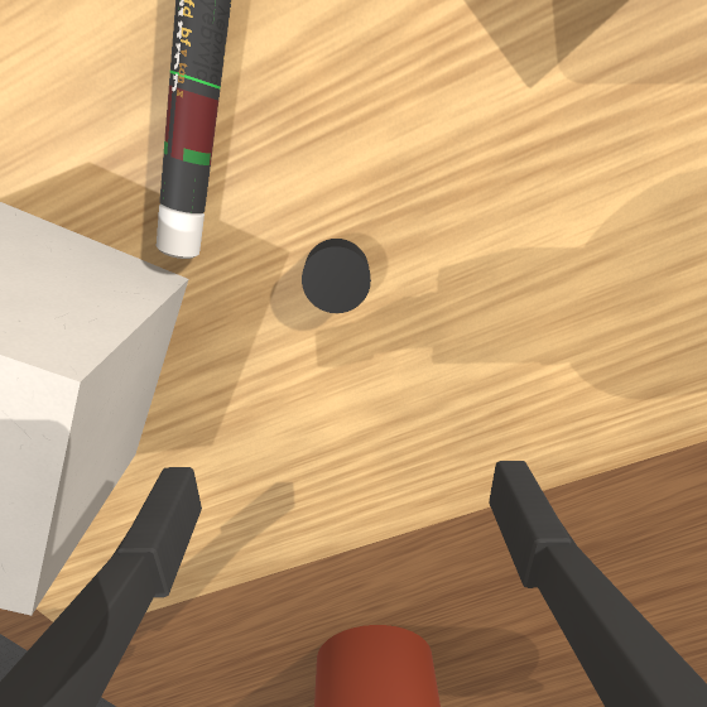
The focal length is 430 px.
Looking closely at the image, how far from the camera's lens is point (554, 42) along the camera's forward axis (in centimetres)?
11.6

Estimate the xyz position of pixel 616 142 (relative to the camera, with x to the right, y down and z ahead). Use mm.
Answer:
(78, -63, 127)

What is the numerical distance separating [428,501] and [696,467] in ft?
0.385

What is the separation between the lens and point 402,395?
0.167 meters

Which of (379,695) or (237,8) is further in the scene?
(379,695)

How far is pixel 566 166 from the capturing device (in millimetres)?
130

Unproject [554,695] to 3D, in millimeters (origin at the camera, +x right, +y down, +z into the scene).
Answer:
(129, 218, 274)

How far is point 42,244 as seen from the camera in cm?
12.2

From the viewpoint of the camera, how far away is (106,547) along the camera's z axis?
0.203m

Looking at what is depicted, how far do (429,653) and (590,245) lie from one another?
0.230 meters

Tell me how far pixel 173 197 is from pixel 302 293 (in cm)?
4.8

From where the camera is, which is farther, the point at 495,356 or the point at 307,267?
the point at 495,356

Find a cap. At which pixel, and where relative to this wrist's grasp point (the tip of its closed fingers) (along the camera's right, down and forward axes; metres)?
(336,275), offset (-0.003, -0.057, 0.027)

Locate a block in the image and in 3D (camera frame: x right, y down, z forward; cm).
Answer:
[70,388], at (-5.7, 0.7, 8.6)

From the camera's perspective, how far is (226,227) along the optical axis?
0.449 ft

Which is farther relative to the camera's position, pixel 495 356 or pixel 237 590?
pixel 237 590

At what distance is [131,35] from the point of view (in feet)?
0.373

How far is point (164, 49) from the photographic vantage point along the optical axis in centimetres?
11.5

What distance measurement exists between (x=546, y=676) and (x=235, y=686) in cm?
19.1
